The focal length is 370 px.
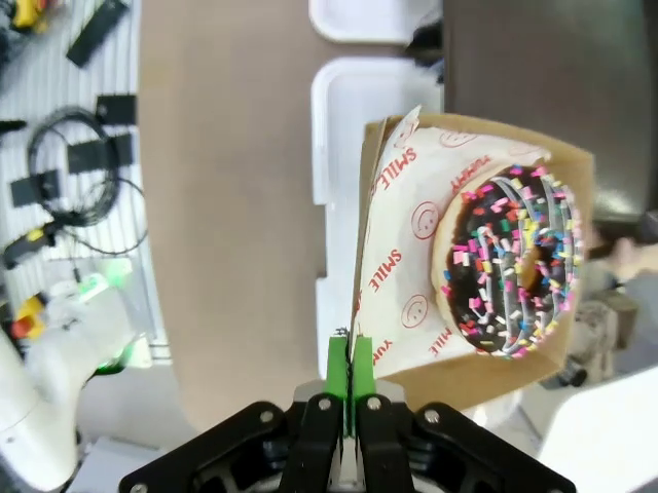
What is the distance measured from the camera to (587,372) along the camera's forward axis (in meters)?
1.031

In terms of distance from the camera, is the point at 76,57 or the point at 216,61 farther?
the point at 76,57

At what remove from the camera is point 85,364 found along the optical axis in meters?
0.501

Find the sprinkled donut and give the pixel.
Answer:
(508,267)

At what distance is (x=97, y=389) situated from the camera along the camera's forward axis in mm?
1600

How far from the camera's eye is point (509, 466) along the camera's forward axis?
2.81 inches

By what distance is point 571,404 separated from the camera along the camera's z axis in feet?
2.453

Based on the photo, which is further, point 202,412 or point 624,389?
point 624,389

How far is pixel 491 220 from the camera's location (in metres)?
0.158

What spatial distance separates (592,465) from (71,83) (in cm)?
174.5

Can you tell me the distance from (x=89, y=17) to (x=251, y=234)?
0.571 metres

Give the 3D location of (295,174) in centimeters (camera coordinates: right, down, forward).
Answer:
(-4.5, -10.7, 48.0)

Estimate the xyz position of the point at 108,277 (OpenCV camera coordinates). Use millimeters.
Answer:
(-443, 45, 653)

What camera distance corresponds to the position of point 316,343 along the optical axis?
55.4cm

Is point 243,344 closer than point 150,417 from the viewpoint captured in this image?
Yes

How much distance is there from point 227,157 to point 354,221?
0.190 meters

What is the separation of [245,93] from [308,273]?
0.261m

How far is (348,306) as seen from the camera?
532mm
